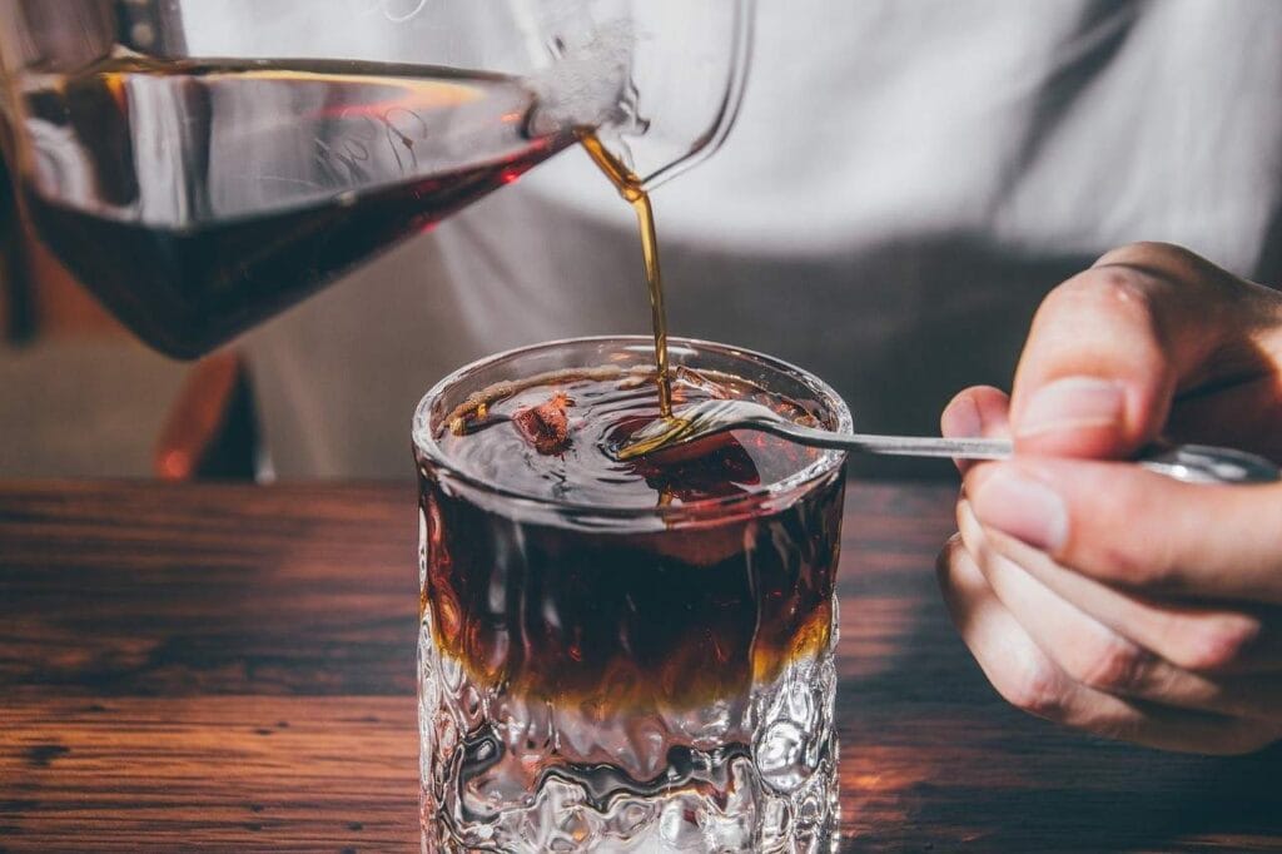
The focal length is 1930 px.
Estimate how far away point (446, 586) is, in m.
0.37
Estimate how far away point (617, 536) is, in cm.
34.5
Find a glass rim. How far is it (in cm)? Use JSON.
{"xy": [634, 512], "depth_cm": 34.2}
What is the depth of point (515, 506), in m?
0.35
